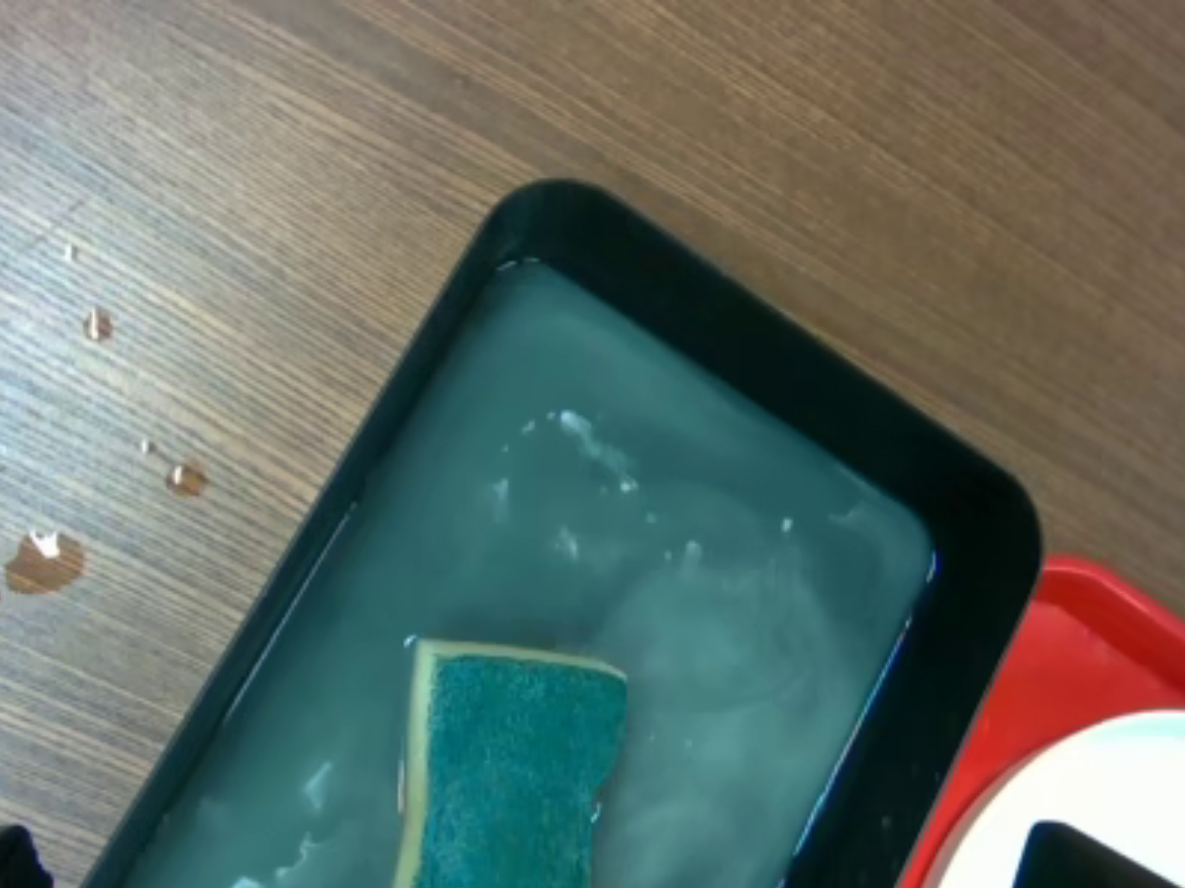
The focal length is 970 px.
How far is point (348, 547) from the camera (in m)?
0.270
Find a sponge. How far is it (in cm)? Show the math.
Pixel: (515, 726)
Endpoints: (405, 819), (588, 843)
Span in the image = √((588 - 405)² + (843 - 819)²) = 185 px
True span ≈ 4.8 cm
Depth = focal length × true span / span in the image = 970 × 4.8 / 185 = 25.2 cm
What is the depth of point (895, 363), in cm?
31.9
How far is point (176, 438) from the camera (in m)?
0.264
